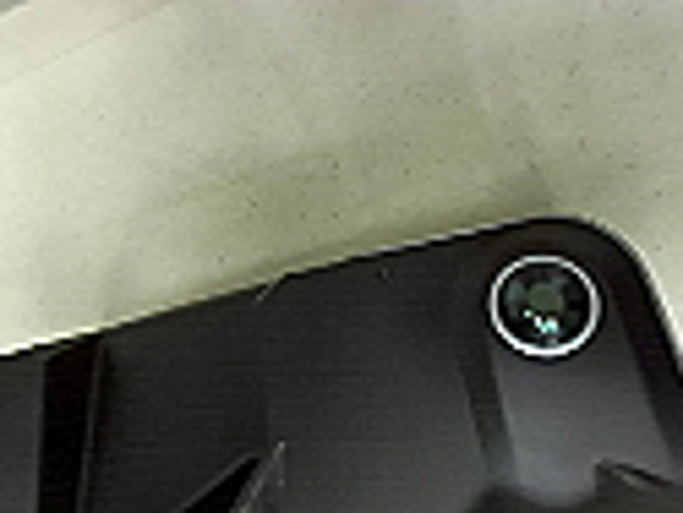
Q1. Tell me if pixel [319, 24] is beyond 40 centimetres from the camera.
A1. yes

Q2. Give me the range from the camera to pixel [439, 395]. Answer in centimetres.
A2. It's roughly 26.3 centimetres from the lens.

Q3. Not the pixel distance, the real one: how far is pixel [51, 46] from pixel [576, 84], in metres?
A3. Around 0.834 metres.

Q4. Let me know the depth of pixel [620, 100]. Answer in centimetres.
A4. About 51.7 centimetres from the camera.

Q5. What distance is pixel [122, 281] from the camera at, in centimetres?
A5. I'd estimate 71.9 centimetres.

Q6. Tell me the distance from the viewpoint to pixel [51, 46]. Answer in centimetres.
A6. The camera is 85.7 centimetres from pixel [51, 46].

